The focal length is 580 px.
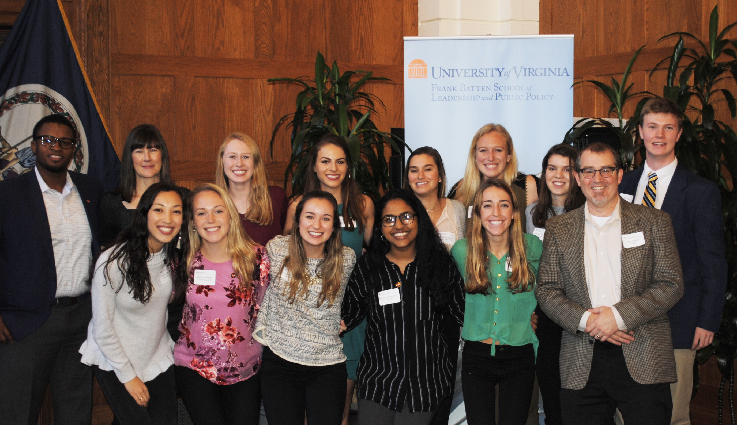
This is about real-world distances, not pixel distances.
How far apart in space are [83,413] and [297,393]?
1.11 meters

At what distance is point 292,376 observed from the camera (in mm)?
2541

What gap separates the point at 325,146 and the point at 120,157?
2580 mm

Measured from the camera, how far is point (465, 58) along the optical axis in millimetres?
4336

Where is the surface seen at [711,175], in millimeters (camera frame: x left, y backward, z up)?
(-1914, -3258, 205)

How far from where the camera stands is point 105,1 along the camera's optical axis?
4.59m

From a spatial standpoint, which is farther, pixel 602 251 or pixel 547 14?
pixel 547 14

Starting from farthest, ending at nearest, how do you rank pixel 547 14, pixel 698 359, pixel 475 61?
pixel 547 14 → pixel 475 61 → pixel 698 359

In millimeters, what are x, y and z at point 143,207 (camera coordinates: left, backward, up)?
(1014, -2625, 23)

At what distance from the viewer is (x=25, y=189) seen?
2.76 meters

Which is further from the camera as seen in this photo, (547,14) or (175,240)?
(547,14)

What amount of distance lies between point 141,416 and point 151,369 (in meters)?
0.20

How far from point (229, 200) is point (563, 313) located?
157 centimetres

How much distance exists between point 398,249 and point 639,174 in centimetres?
132

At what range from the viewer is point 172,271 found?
269 cm

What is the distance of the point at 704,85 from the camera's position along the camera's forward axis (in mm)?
3627

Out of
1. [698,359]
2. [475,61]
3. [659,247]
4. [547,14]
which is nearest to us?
[659,247]

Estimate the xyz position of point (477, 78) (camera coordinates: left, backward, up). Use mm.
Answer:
(-813, -4336, 999)

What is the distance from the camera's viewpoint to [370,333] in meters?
2.61

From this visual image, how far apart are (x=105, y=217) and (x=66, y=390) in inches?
33.5

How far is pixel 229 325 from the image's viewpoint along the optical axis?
2576 mm

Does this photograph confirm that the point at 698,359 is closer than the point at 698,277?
No

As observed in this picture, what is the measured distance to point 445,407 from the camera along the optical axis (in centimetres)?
260
